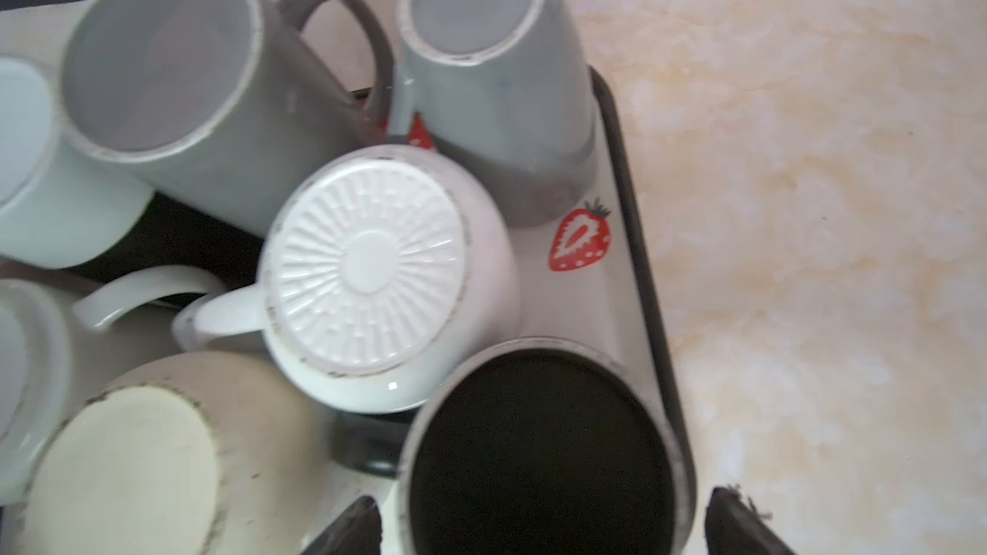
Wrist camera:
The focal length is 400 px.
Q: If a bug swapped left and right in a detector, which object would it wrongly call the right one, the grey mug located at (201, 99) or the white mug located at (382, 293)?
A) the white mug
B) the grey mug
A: B
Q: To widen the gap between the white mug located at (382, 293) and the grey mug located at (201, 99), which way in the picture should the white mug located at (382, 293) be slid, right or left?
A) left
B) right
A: B
